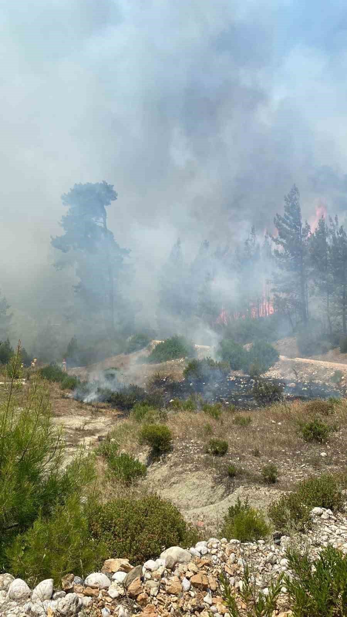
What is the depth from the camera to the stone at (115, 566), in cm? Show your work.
Edge pixels: (102, 568), (133, 567)
True size across the view ~ 34.9 cm
Size in the image = sqrt((133 - 102)**2 + (568 - 567)**2) = 31 px
Focal length ~ 320 px
Distance = focal length * true size / size in the image = 320 * 34.9 / 31 = 360.3 cm
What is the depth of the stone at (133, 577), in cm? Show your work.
Edge pixels: (123, 583), (142, 568)
True size across the view ~ 24.4 cm
Size in the image = sqrt((142 - 123)**2 + (583 - 568)**2) = 24 px
Distance = focal length * true size / size in the image = 320 * 24.4 / 24 = 325.3 cm
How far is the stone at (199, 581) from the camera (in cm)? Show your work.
Edge pixels: (190, 581), (208, 581)
True size across the view ~ 18.5 cm
Size in the image = 208 - 190 = 18 px
Distance = focal length * true size / size in the image = 320 * 18.5 / 18 = 328.9 cm
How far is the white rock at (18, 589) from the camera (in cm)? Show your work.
Edge pixels: (7, 591), (30, 591)
True size across the view ~ 20.0 cm
Size in the image = 30 - 7 = 23 px
Distance = focal length * true size / size in the image = 320 * 20.0 / 23 = 278.3 cm
